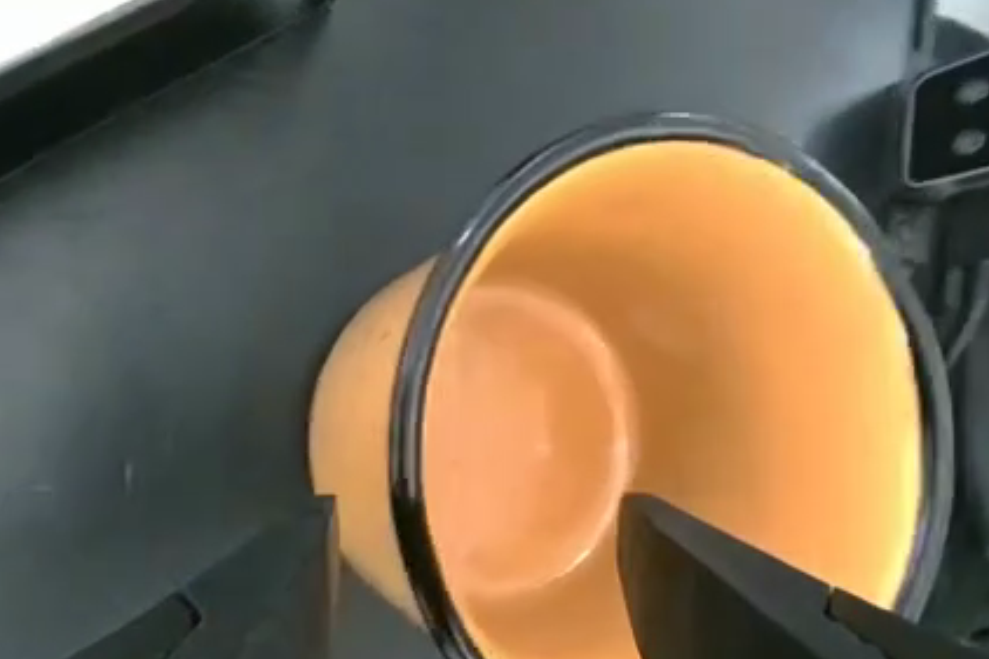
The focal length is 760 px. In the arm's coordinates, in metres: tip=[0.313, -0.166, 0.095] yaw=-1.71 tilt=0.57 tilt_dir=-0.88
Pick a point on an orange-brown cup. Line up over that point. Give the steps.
Orange-brown cup: pixel (659, 336)
Going straight down, the gripper lands at: (311, 495)
Offset right in the image ~ 0.079 m
Offset up in the image ~ 0.040 m
Image right, in the arm's axes = (cos(yaw), sin(yaw)) = (cos(-1.71), sin(-1.71)) = (-0.139, -0.990)
Image up, in the arm's axes = (-sin(yaw), cos(yaw)) = (0.990, -0.139)
Move = offset right * image right + offset up * image up = 0.079 * (-0.139, -0.990) + 0.040 * (0.990, -0.139) = (0.029, -0.084) m
Target = tip + move = (0.313, -0.166) + (0.029, -0.084) = (0.342, -0.250) m
Length of the move = sqrt(0.029**2 + (-0.084)**2) = 0.089 m
Lined up to begin with (within 0.02 m)? 0.089 >= 0.02, so no
